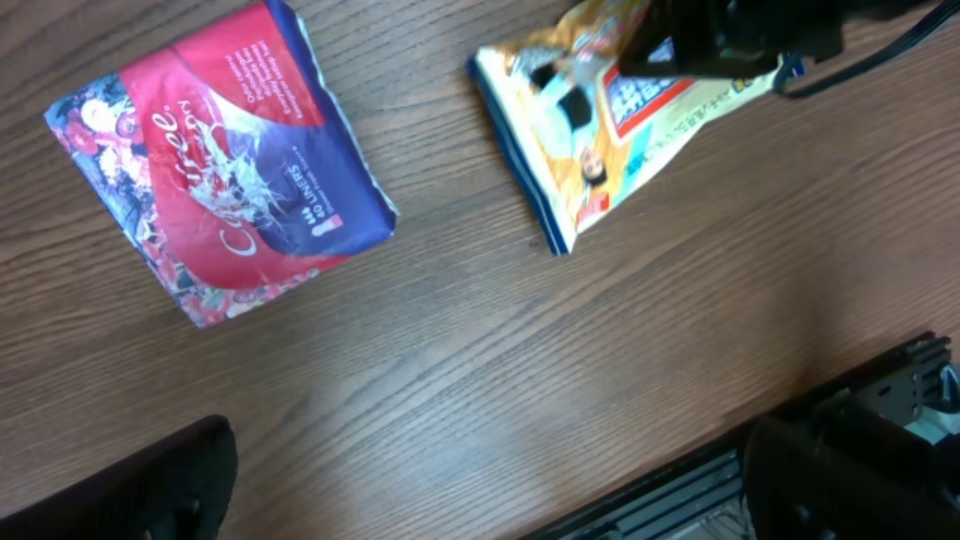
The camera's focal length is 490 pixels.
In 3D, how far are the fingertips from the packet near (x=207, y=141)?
21.0 cm.
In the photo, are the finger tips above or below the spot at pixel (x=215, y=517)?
Above.
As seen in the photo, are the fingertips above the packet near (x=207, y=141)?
No.
